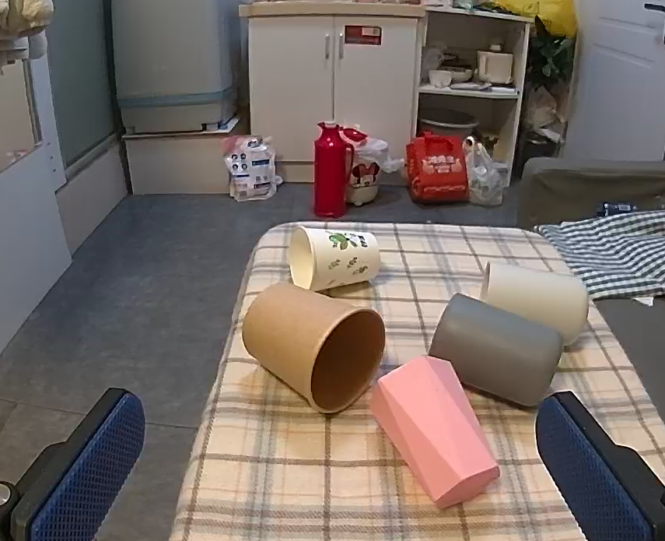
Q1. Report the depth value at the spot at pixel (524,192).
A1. about 1150 millimeters

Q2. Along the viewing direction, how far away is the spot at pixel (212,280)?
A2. about 1460 millimeters

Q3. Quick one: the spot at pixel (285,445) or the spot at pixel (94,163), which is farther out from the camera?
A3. the spot at pixel (94,163)

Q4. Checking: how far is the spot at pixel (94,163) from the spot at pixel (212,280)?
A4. about 776 millimeters

